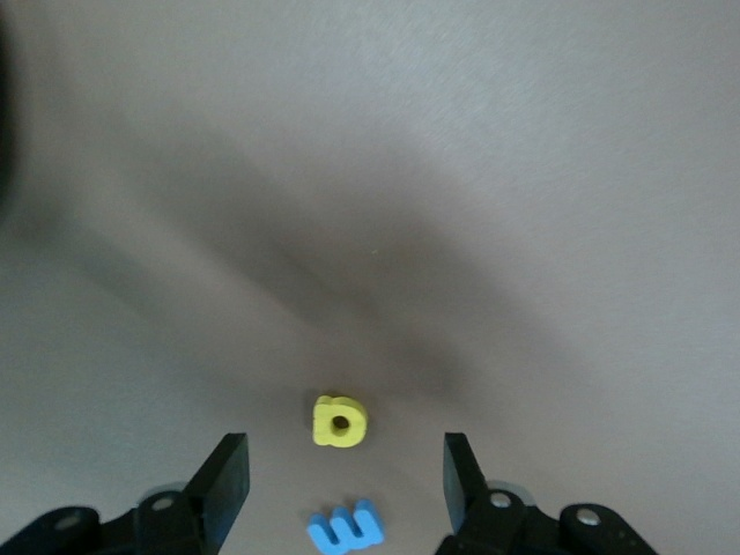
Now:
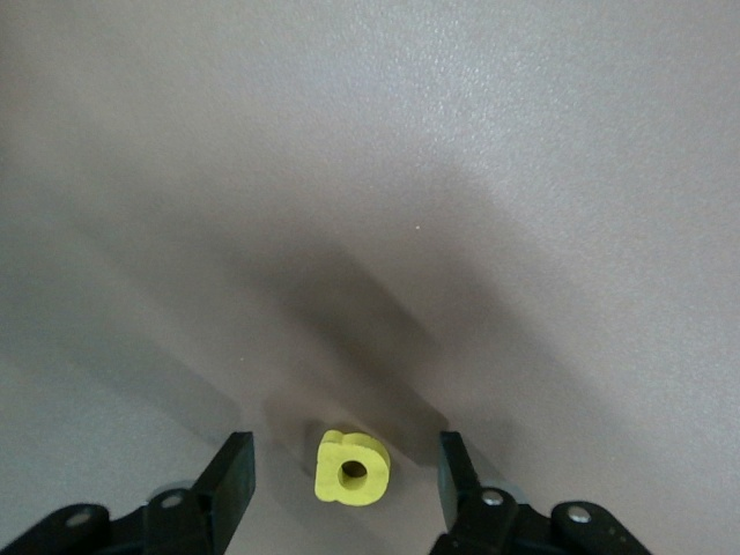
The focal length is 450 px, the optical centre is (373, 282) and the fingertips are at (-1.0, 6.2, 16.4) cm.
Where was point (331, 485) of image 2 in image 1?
[324, 433]
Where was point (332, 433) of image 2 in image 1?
[323, 397]
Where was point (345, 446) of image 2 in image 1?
[333, 406]
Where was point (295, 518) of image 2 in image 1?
[300, 458]
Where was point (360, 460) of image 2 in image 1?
[344, 415]
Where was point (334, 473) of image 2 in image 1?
[326, 425]
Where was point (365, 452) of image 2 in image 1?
[348, 410]
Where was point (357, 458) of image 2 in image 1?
[343, 414]
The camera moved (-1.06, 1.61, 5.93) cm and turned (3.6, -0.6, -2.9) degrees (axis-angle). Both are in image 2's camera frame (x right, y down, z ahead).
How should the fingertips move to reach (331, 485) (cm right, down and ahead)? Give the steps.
Match in image 1: (324, 433)
Lens distortion: small
Corrected for the turn = (324, 433) rotated by (-3.6, 0.6, 2.9) degrees = (319, 462)
Parallax in y = 462 - 485 = -23 px
Pixels from centre = 462 - 282 = 180 px
Depth = (focal length × move down - pixels from centre × move ahead) / parallax = (450 × 1.61 - 180 × 5.93) / (-23) = (724.5 - 1067.4) / (-23) = -342.9 / (-23) = 14.9 cm
Right of the camera = (x - centre x) × depth / focal length = (331 - 373) × 14.9 / 450 = -1.4 cm
Down from the camera = (y - centre y) × depth / focal length = (485 - 282) × 14.9 / 450 = 6.7 cm
From the fingertips = (right, down, depth) - fingertips = (-1.4, 6.7, 14.9) - (-1.0, 6.2, 16.4) = (-0.4, 0.5, -1.5) cm
Between the fingers? yes
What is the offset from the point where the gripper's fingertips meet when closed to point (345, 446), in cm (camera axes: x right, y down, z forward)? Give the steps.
Match in image 1: (333, 406)
Lens distortion: small
Corrected for the turn = (333, 406) rotated by (-3.6, 0.6, 2.9) degrees = (330, 435)
Parallax in x = 330 - 345 = -15 px
Pixels from centre = 330 - 373 = -43 px
Depth = (focal length × move right - pixels from centre × move ahead) / parallax = (450 × (-1.06) - (-43) × 5.93) / (-15) = (-477 - (-254.99)) / (-15) = -222.01 / (-15) = 14.8 cm
Right of the camera = (x - centre x) × depth / focal length = (345 - 373) × 14.8 / 450 = -0.9 cm
Down from the camera = (y - centre y) × depth / focal length = (446 - 282) × 14.8 / 450 = 5.4 cm
From the fingertips = (right, down, depth) - fingertips = (-0.9, 5.4, 14.8) - (-1.0, 6.2, 16.4) = (0.1, -0.8, -1.6) cm
Between the fingers? yes
